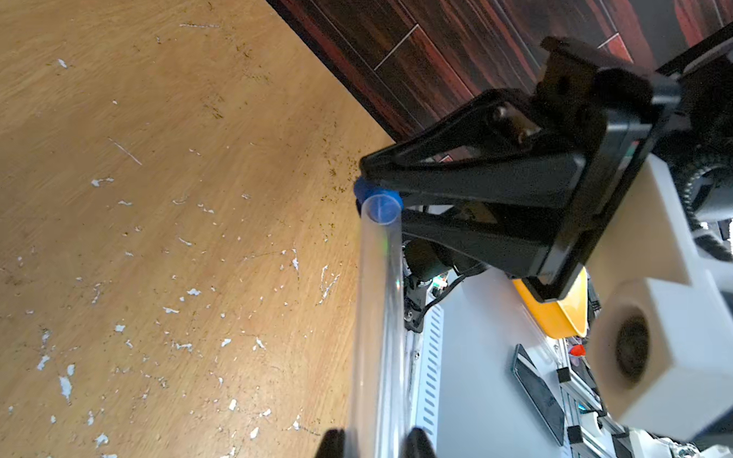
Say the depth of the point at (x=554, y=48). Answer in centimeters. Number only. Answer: 16.2
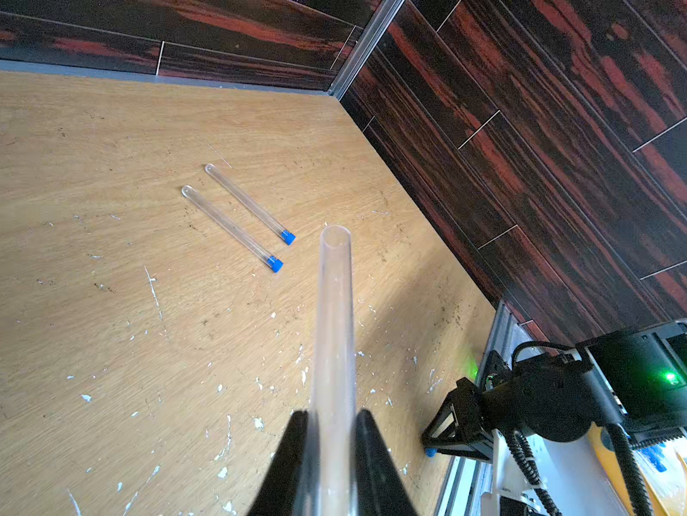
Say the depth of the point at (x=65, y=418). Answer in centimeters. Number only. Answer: 21.0
